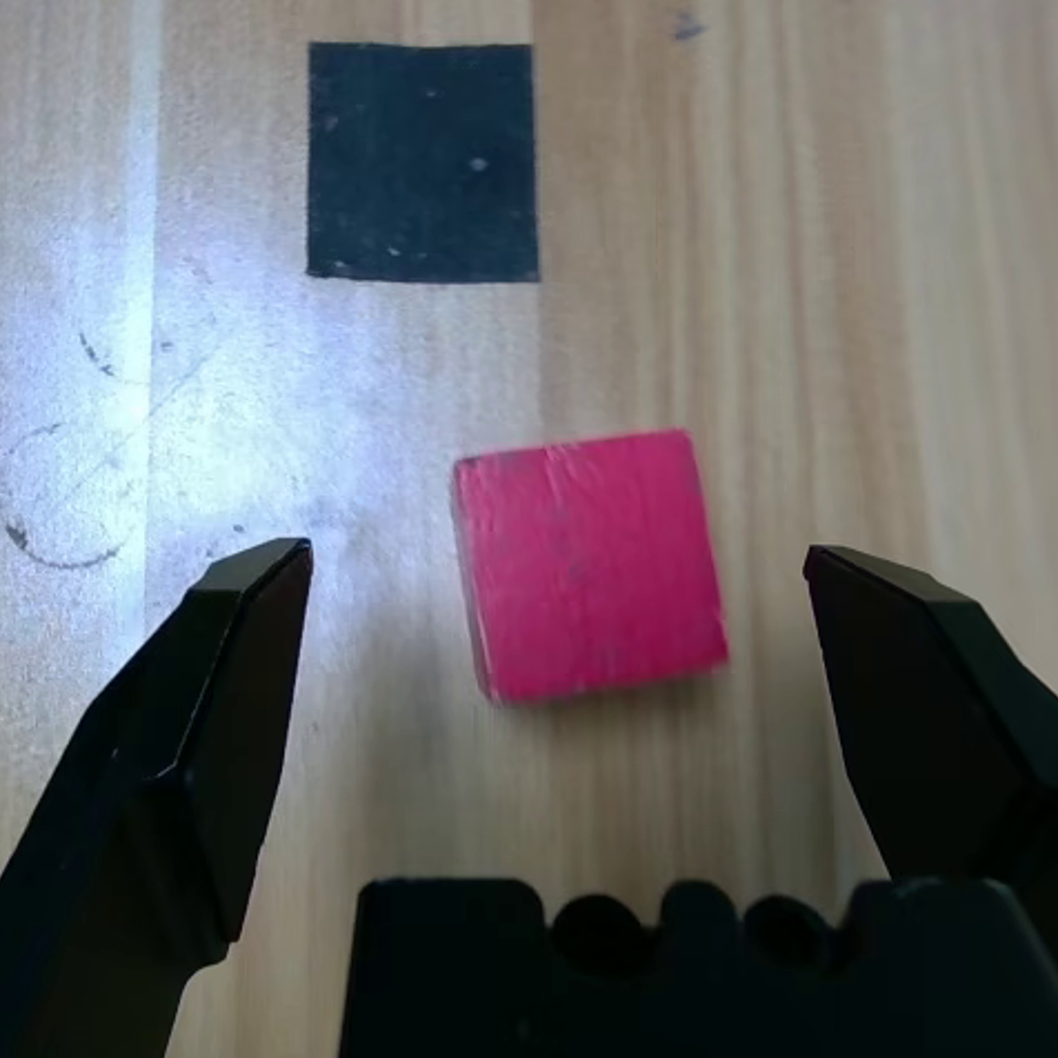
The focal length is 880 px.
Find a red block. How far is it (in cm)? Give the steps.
Position in the image: (592, 565)
Edges: (569, 444), (608, 690)
Span in pixels = √((608 - 569)² + (690 - 444)²) = 249 px
Real span ≈ 4.0 cm
Depth = focal length × real span / span in pixels = 880 × 4.0 / 249 = 14.1 cm
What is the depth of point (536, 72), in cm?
19.3
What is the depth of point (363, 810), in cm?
16.4
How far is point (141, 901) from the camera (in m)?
0.078
